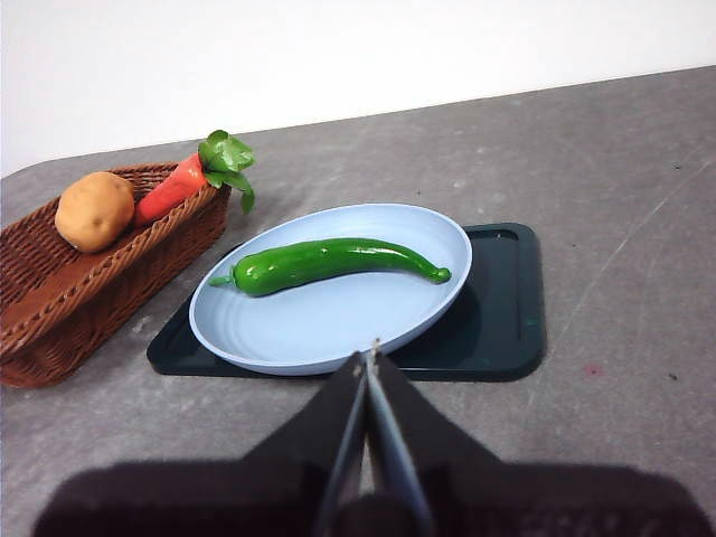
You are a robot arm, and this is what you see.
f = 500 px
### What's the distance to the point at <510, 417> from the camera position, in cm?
25.6cm.

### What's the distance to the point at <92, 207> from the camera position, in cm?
48.1cm.

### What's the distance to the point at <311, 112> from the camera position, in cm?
77.4cm.

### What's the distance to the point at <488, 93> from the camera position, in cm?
69.4cm.

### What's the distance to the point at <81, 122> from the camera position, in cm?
89.1cm.

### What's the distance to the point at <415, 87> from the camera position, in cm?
71.3cm.

